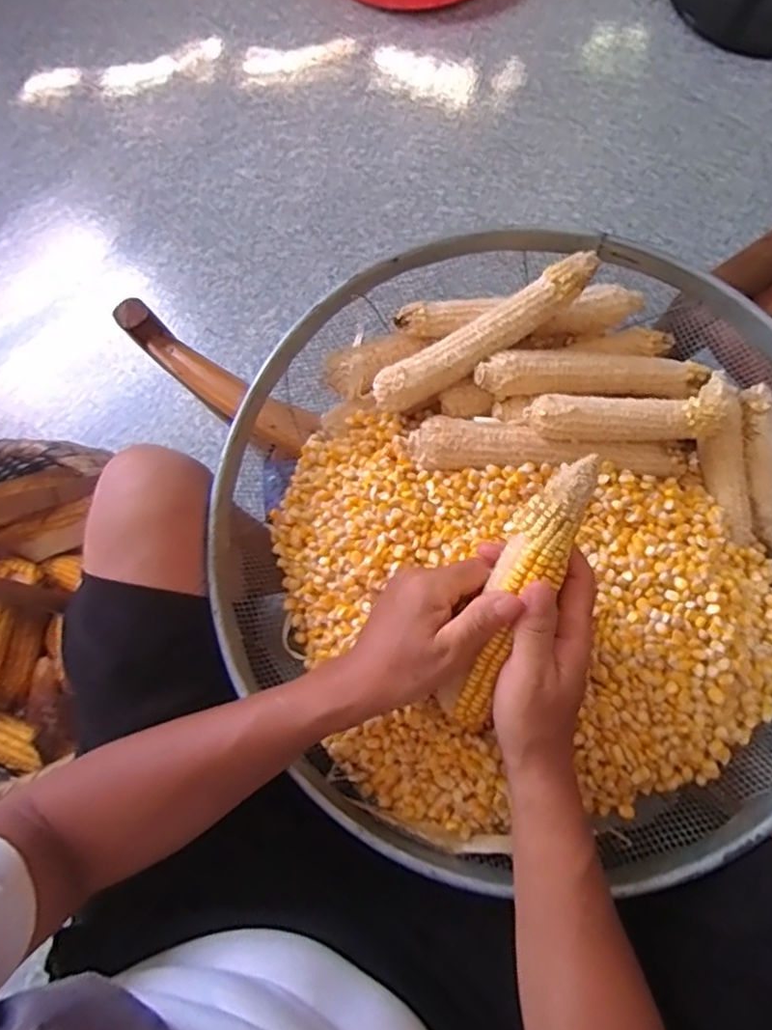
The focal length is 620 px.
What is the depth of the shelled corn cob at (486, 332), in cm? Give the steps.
Endpoints: (376, 403), (599, 266)
Real size ≈ 22.0 cm
Size in pixels = √((599 − 376)² + (403 − 266)²) = 262 px
Depth = focal length × real size / size in pixels = 620 × 22.0 / 262 = 52.1 cm
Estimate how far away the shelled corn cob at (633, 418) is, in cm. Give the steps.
Endpoints: (524, 417), (719, 423)
Real size ≈ 15.5 cm
Size in pixels = √((719 − 524)² + (423 − 417)²) = 195 px
Depth = focal length × real size / size in pixels = 620 × 15.5 / 195 = 49.3 cm
